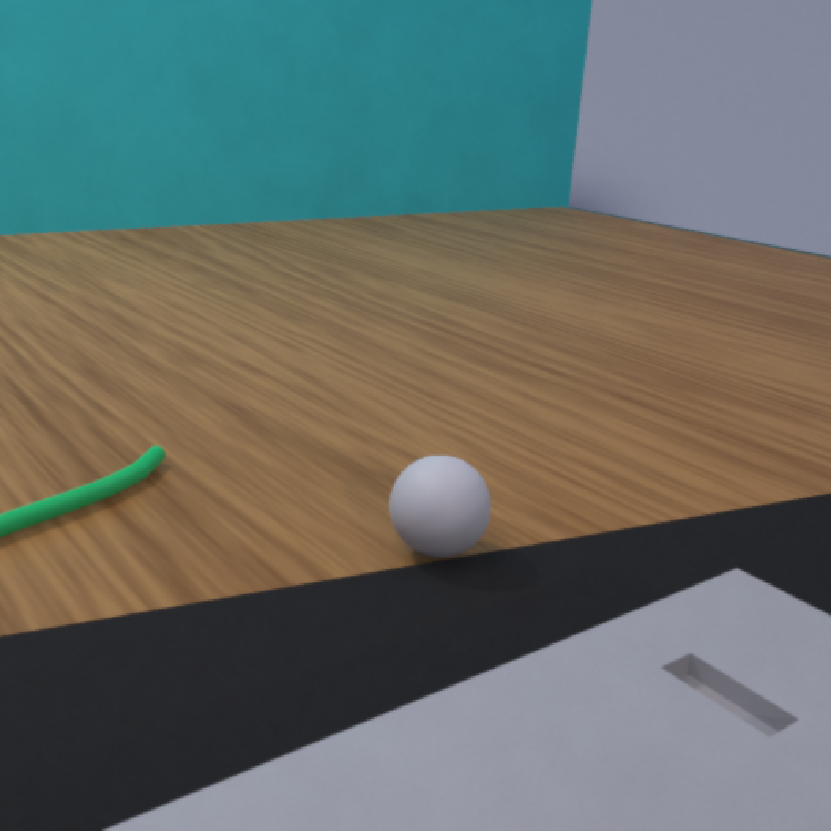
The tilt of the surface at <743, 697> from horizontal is 88 deg.
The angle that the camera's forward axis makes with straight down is 70 deg.
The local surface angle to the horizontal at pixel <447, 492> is 50 deg.
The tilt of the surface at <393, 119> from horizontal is 90 deg.
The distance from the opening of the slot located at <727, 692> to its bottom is 0.5 centimeters.
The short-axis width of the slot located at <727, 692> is 1.0 centimeters.
